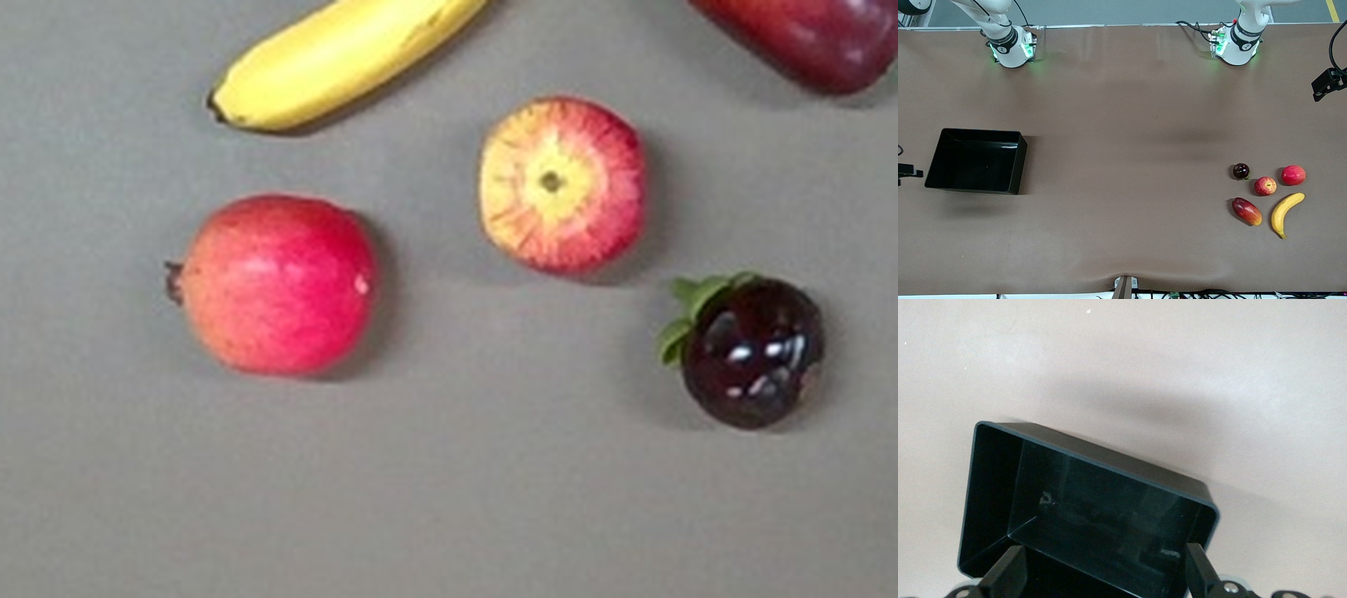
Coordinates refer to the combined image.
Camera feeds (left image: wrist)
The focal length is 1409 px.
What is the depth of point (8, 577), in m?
0.662
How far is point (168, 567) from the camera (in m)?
0.651
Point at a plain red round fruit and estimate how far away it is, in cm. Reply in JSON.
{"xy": [276, 283], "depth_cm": 55.8}
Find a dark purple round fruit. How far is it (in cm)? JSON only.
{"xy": [751, 350], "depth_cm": 55.1}
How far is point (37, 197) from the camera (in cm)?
63.3
